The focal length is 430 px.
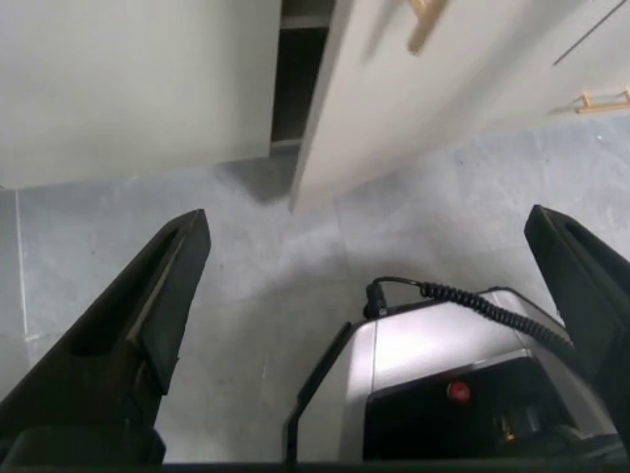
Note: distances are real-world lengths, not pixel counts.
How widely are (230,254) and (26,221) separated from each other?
1.102ft

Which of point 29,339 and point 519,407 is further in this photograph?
point 29,339

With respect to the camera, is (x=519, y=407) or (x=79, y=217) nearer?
(x=519, y=407)

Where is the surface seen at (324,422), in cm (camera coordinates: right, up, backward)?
(1.2, -23.0, -52.7)

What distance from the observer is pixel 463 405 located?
0.560m

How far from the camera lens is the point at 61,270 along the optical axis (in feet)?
2.391

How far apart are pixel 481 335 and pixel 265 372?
14.61 inches

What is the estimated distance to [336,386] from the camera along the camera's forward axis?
1.759 ft

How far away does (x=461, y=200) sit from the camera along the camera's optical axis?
87.6cm

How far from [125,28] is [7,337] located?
518 mm

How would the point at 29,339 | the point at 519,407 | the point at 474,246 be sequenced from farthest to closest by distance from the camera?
the point at 474,246 > the point at 29,339 > the point at 519,407

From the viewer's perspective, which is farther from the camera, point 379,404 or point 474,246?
point 474,246

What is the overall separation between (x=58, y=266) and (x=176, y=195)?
22.3cm

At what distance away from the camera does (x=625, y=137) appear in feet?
3.274

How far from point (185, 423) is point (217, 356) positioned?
11.6 cm

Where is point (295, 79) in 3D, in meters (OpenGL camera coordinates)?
(-0.031, 0.249, -0.686)

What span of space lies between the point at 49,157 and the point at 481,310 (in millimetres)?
597

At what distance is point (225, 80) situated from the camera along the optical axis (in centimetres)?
49.0

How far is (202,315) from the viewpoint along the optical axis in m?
0.752

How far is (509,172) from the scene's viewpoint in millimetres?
913

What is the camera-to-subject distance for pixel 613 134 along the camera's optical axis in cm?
99.3

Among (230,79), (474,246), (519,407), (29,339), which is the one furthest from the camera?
(474,246)

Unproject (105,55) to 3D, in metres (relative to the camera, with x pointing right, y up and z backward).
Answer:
(-0.195, 0.168, -0.409)
